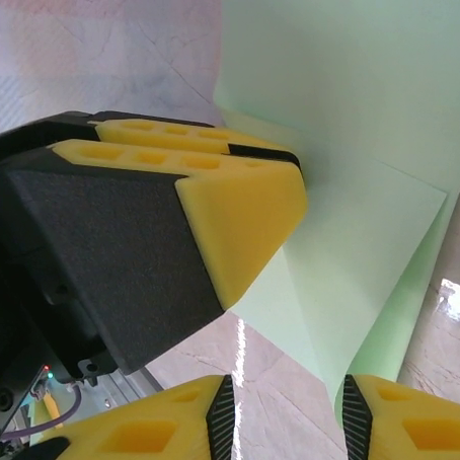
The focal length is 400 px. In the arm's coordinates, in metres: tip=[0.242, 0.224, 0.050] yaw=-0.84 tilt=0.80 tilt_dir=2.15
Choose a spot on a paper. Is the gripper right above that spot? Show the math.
Paper: at (382, 81)
Going straight down, the gripper lands at: (387, 325)
Error right in the image ~ -0.006 m
Error up in the image ~ 0.068 m
Image right, in the arm's axes = (cos(yaw), sin(yaw)) = (cos(-0.84), sin(-0.84)) = (0.667, -0.745)
Image up, in the arm's axes = (-sin(yaw), cos(yaw)) = (0.745, 0.667)
Move = error right * image right + error up * image up = -0.006 * (0.667, -0.745) + 0.068 * (0.745, 0.667) = (0.047, 0.050) m
Target = tip + move = (0.242, 0.224) + (0.047, 0.050) = (0.289, 0.274) m
Distance to move = sqrt(0.047**2 + 0.050**2) = 0.069 m
Lined up (within 0.02 m)? 0.069 >= 0.02, so no
